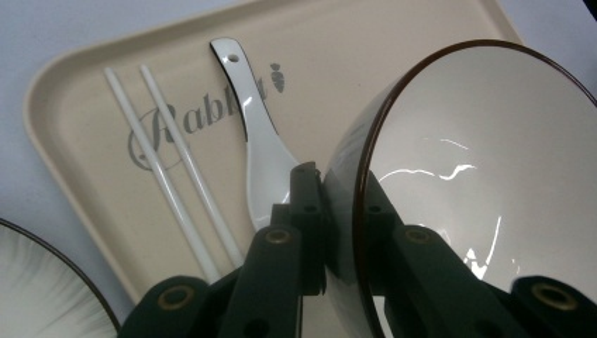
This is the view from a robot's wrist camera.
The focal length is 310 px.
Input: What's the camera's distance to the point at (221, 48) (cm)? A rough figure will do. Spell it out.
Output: eighteen centimetres
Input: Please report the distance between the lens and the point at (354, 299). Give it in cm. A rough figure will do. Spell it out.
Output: seven centimetres
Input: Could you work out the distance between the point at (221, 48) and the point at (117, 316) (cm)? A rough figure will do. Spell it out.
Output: fifteen centimetres
